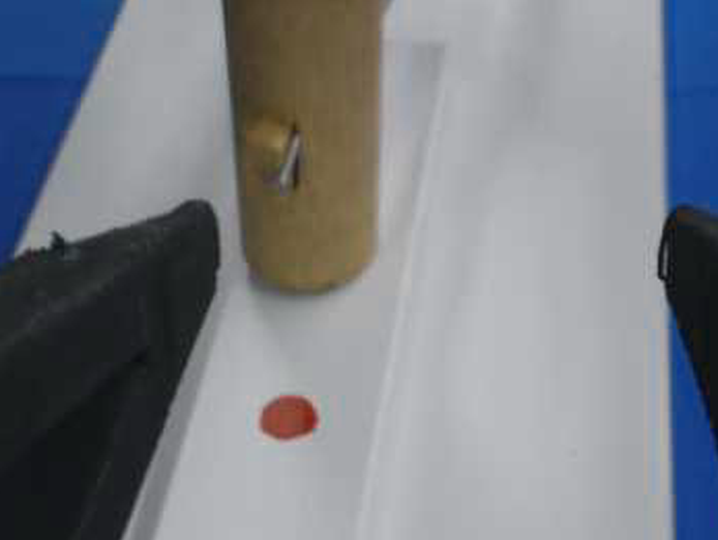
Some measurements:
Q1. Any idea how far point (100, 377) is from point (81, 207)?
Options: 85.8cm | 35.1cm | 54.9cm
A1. 35.1cm

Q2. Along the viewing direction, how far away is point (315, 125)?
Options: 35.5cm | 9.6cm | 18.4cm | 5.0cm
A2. 35.5cm

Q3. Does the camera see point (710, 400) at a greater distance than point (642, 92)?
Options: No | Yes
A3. No

